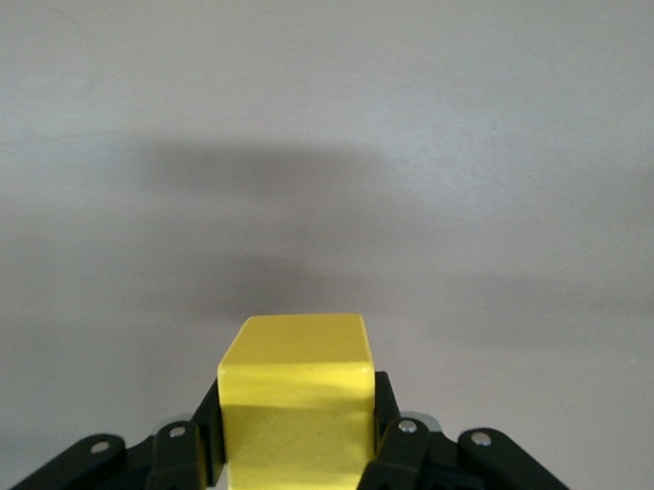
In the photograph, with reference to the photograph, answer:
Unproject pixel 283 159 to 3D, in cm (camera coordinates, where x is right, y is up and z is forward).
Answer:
(-3.0, 6.0, 27.8)

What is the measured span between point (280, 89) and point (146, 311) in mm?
194

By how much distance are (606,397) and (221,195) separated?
0.326 meters

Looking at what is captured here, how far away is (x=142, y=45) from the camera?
26.9 centimetres

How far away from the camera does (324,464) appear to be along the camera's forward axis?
0.127m

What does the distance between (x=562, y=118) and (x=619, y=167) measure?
0.052 m

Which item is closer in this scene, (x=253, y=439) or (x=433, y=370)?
(x=253, y=439)

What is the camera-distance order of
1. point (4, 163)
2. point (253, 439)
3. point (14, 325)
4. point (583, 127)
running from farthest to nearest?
point (14, 325), point (4, 163), point (583, 127), point (253, 439)

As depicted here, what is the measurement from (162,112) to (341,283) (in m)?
0.175

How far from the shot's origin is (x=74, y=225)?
297 mm

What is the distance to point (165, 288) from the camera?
0.303m

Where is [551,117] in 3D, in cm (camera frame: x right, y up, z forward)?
(15.0, 8.5, 26.3)

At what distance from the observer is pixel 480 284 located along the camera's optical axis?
0.945 feet

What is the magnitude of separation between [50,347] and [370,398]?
1.006ft

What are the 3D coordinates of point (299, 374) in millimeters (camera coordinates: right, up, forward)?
(-9, -40, 123)

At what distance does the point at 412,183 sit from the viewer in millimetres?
277

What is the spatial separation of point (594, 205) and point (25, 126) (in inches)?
15.96

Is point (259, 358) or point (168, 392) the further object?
point (168, 392)

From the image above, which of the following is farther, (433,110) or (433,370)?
(433,370)

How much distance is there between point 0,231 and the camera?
0.301 meters

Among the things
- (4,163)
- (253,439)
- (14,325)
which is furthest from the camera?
(14,325)

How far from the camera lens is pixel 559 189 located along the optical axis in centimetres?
27.1

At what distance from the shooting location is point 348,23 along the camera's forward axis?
259mm
